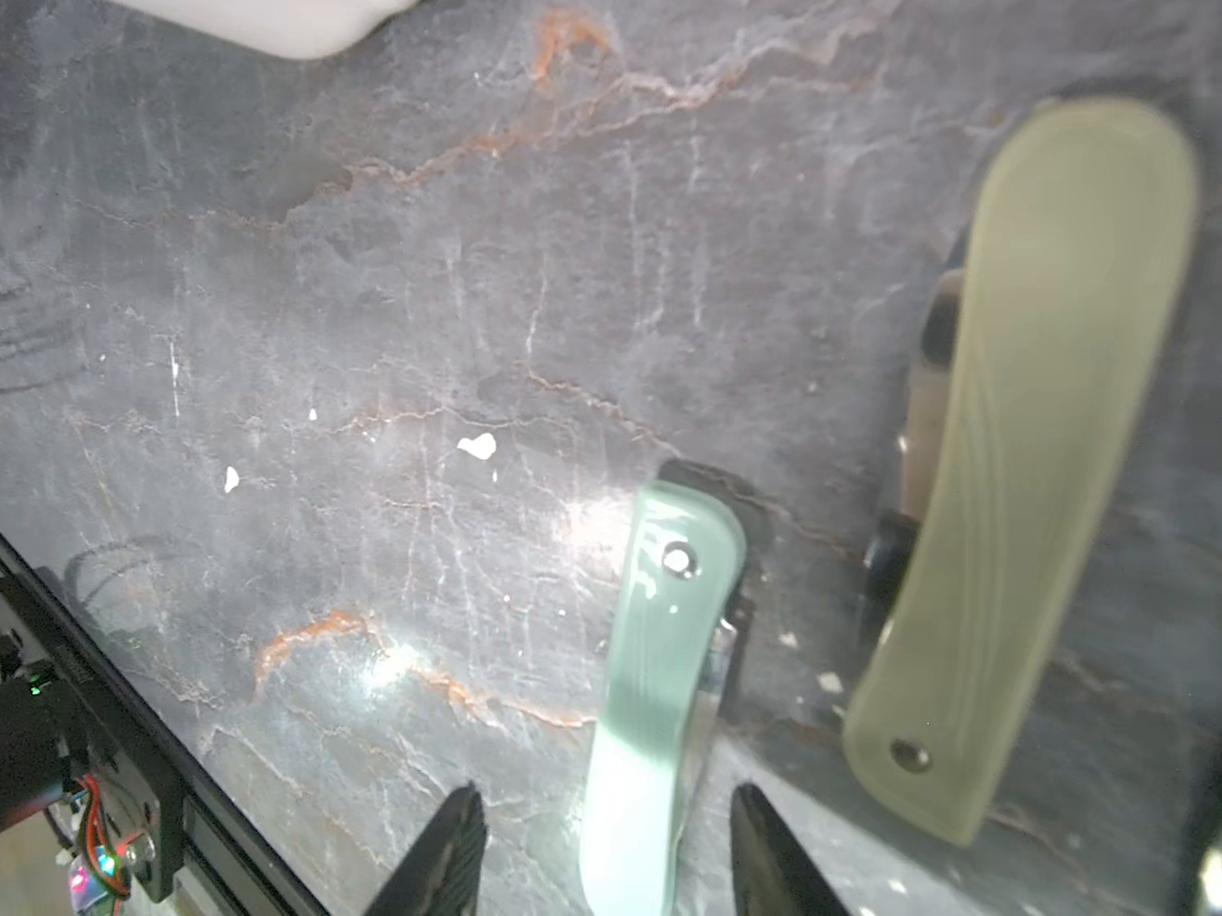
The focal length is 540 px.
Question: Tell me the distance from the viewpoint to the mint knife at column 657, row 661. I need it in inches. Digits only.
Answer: 4.3

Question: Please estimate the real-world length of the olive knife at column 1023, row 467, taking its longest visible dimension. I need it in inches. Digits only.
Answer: 4.1

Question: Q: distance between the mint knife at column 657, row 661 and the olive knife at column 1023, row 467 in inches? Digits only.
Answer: 2.7

